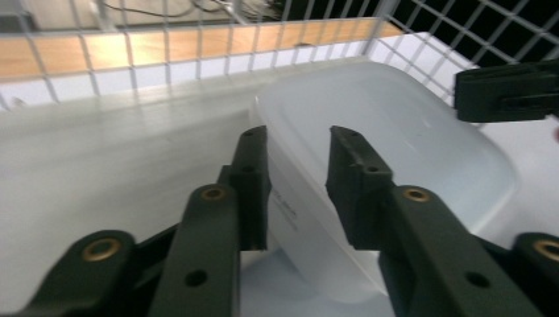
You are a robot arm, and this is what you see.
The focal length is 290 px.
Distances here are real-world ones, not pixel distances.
How far is the spot at pixel 61,95 to the spot at pixel 116,75? Answer: 0.041 meters
is the spot at pixel 116,75 behind the spot at pixel 16,234 depth-wise
Return a boolean. Answer: true
Determine the additional camera distance of the spot at pixel 131,160 over the spot at pixel 54,189. Answer: 0.023 meters
Compare the depth of the spot at pixel 61,95 and the spot at pixel 522,182; which is closer to the camera? Answer: the spot at pixel 61,95
distance camera the spot at pixel 166,101 Answer: 0.216 meters
Measure the spot at pixel 54,189 to the spot at pixel 166,101, straight line. Answer: 0.095 meters
